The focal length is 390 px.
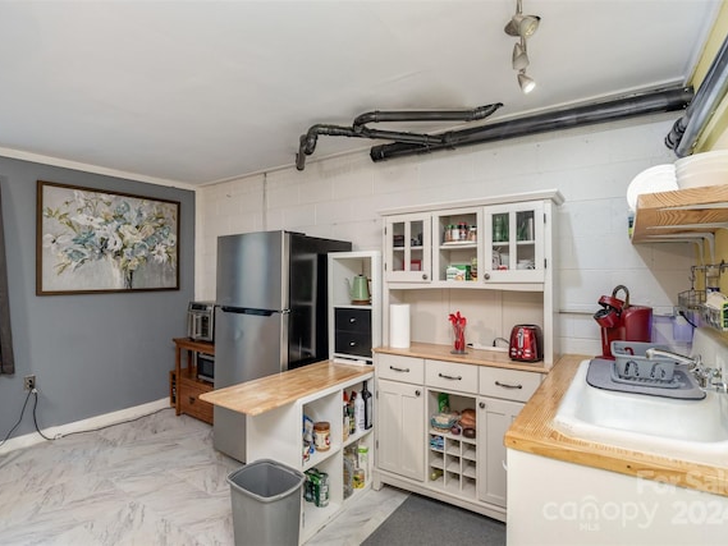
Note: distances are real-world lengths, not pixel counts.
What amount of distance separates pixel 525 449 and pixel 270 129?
256 centimetres

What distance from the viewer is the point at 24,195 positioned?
10.6 feet

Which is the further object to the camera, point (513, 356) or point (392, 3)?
point (513, 356)

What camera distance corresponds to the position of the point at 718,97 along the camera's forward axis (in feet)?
4.69

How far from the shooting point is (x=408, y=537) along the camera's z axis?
2.10 metres

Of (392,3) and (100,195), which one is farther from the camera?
(100,195)

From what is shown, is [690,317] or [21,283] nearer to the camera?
[690,317]

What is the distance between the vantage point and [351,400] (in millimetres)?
2548

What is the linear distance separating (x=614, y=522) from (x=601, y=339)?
1454mm

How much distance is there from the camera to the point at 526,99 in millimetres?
2326

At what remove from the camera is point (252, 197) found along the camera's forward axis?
13.2ft

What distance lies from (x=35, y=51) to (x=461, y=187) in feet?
8.07

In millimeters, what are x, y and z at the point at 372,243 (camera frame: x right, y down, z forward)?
(72, -241, 3171)

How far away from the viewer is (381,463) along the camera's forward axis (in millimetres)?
2533

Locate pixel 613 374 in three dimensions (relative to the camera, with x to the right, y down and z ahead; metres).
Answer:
(1.01, 0.41, 1.58)

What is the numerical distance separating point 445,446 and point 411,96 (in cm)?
211

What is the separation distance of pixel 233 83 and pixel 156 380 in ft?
10.7

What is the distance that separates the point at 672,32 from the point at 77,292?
14.8 feet

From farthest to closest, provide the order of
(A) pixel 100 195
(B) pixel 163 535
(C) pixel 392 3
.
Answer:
(A) pixel 100 195
(B) pixel 163 535
(C) pixel 392 3

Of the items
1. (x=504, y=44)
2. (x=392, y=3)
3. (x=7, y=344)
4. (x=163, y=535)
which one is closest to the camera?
(x=392, y=3)

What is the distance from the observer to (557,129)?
237 cm

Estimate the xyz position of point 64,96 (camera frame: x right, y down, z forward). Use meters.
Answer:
(-1.74, -1.03, 2.23)

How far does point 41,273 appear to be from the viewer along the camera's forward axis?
10.8ft
